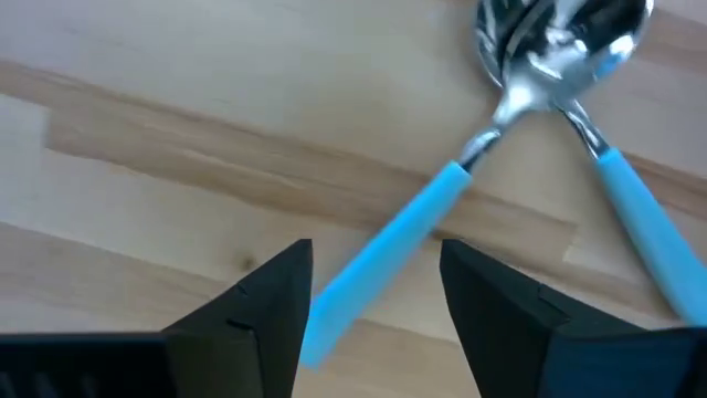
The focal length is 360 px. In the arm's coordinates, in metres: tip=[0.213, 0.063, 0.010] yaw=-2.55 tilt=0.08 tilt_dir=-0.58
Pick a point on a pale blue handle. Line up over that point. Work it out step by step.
Pale blue handle: pixel (369, 272)
Going straight down, the gripper lands at: (383, 239)
Gap right in the image: about -0.005 m
Gap up in the image: about -0.012 m
Image right, in the arm's axes = (cos(yaw), sin(yaw)) = (cos(-2.55), sin(-2.55)) = (-0.830, -0.558)
Image up, in the arm's axes = (-sin(yaw), cos(yaw)) = (0.558, -0.830)
Move = gap right * image right + gap up * image up = -0.005 * (-0.830, -0.558) + (-0.012) * (0.558, -0.830) = (-0.003, 0.013) m
Target = tip + move = (0.213, 0.063) + (-0.003, 0.013) = (0.210, 0.076) m
Distance to move = sqrt((-0.003)^2 + 0.013^2) = 0.013 m
Lined up before moving (within 0.02 m)? 0.013 < 0.02, so yes
